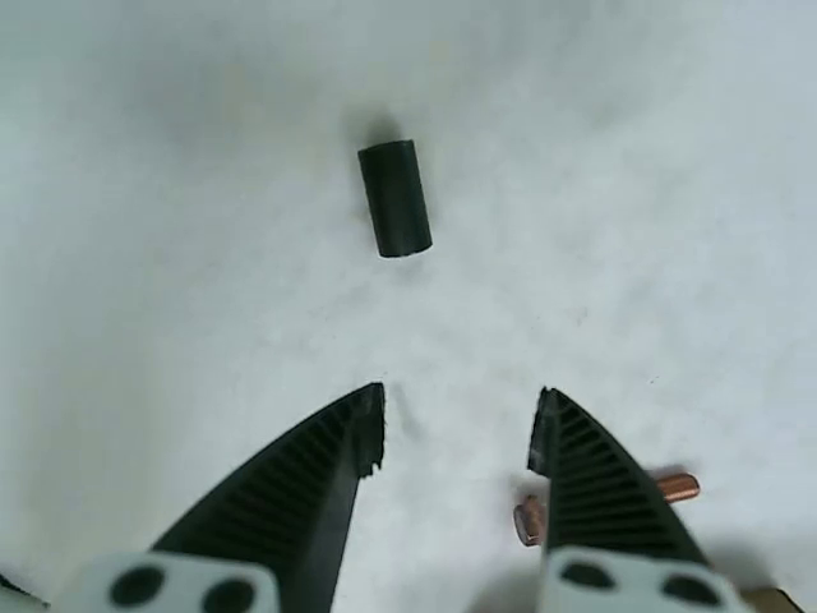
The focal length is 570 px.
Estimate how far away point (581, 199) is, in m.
0.19
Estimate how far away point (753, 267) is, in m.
0.21
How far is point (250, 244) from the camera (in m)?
0.19
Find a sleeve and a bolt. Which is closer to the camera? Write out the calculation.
Sleeve: pixel (393, 197), depth ≈ 17.4 cm
Bolt: pixel (675, 485), depth ≈ 22.4 cm
Compare the depths: 17.4 < 22.4
Answer: sleeve
